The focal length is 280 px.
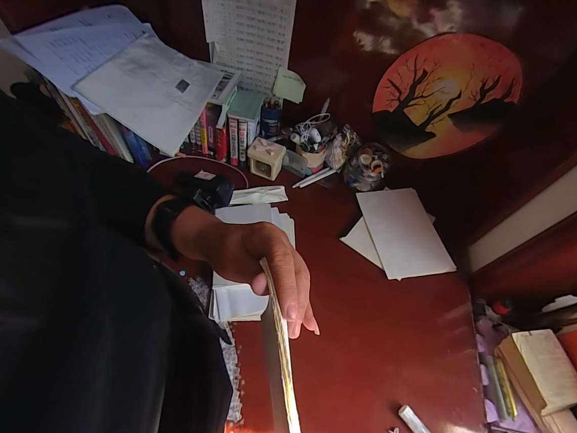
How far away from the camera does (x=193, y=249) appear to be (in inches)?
11.65

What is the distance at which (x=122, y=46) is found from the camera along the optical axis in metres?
0.637

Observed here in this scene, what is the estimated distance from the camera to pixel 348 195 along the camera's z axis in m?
0.832

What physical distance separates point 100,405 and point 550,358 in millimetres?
768

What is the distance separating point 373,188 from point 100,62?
0.733m

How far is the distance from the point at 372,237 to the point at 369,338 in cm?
24.8

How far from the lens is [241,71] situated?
0.771m

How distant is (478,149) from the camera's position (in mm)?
764

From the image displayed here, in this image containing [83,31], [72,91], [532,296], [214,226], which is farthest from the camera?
[532,296]

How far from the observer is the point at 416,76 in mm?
680

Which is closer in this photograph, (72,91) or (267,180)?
(72,91)

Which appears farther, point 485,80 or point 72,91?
point 485,80

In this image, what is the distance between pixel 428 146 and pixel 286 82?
0.446 meters

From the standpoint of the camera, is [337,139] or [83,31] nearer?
[83,31]

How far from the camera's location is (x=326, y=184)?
855mm

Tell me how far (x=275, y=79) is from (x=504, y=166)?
640 mm

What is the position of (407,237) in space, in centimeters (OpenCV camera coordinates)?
(31.6, 5.6, 75.0)

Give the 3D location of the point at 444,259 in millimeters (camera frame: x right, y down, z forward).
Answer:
(403, 111, 732)

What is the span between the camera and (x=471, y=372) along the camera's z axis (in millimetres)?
597

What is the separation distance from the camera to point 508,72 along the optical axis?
631mm

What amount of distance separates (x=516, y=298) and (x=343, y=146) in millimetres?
580

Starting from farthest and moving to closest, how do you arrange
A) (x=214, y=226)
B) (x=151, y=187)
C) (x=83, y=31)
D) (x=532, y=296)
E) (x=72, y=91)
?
(x=532, y=296) → (x=83, y=31) → (x=72, y=91) → (x=151, y=187) → (x=214, y=226)

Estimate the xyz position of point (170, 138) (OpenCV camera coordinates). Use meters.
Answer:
(-0.248, -0.164, 0.598)
